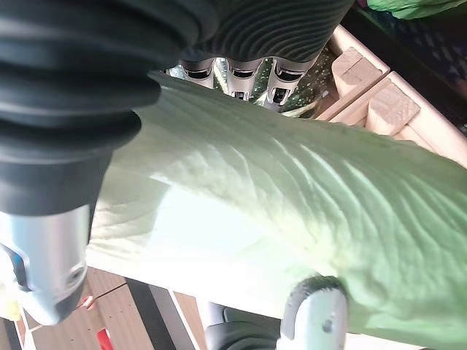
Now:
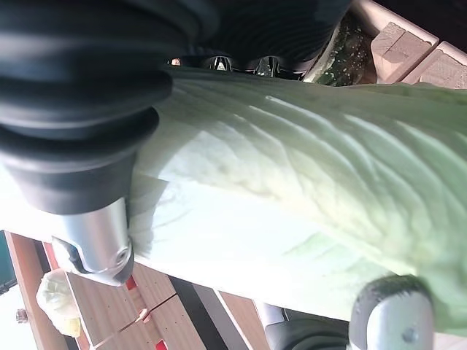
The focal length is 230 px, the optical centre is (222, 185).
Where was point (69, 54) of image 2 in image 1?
on the gripper
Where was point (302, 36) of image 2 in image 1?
on the gripper
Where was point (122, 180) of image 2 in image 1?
on the gripper
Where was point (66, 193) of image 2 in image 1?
moved
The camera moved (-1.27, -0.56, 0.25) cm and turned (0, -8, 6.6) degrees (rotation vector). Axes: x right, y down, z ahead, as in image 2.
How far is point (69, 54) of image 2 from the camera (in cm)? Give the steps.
Same point in image 1: it moves with the camera, so can't triangulate
Depth by eye ≈ 4.6 cm
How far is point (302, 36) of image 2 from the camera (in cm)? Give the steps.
Same point in image 1: it moves with the camera, so can't triangulate
Depth by eye ≈ 8.8 cm
